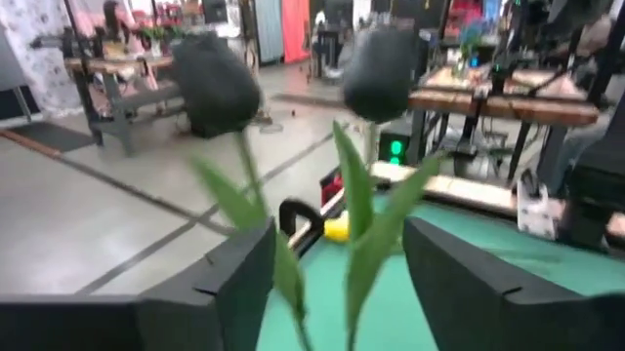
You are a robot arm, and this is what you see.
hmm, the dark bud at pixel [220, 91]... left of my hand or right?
left
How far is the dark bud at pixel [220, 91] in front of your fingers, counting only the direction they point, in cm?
about 4.0 centimetres
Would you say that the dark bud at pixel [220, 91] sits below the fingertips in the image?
no
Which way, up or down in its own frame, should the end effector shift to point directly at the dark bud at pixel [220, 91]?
up
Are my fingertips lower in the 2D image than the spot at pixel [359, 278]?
no
